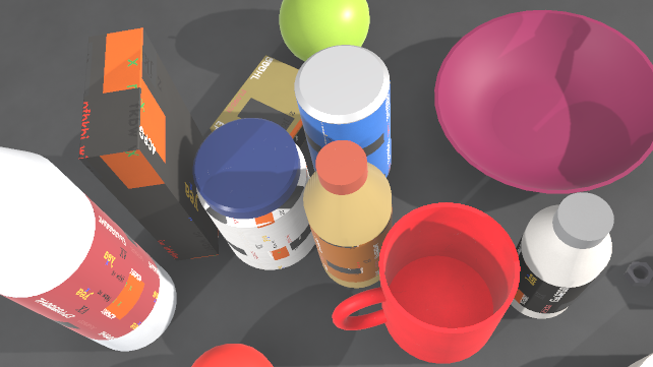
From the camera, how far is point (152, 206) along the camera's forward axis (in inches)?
16.23

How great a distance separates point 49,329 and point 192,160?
0.188 m

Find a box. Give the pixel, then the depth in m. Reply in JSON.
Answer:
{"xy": [144, 142], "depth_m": 0.359}

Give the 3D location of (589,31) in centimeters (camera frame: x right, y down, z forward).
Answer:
(22.0, -12.8, 52.4)

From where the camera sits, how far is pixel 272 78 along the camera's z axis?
1.798 feet

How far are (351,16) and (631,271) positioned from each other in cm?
29.8

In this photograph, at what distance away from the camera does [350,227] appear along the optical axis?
37.9cm

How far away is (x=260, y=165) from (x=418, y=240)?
0.128 meters

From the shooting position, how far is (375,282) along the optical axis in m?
0.478

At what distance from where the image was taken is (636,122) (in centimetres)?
49.4

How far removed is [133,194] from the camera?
394mm

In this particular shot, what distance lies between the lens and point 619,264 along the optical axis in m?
0.467

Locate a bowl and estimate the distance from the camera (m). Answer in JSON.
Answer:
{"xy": [550, 102], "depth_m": 0.532}

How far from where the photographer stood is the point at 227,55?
598mm

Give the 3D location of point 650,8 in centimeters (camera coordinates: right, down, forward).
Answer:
(29.4, -15.8, 57.0)

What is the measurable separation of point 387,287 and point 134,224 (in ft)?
0.831

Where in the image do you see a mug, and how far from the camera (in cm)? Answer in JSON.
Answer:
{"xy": [439, 283], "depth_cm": 47.0}

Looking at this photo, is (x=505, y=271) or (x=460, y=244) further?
(x=460, y=244)

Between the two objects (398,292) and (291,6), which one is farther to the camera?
(291,6)

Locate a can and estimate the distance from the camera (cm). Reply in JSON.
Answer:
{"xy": [346, 102], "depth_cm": 41.2}
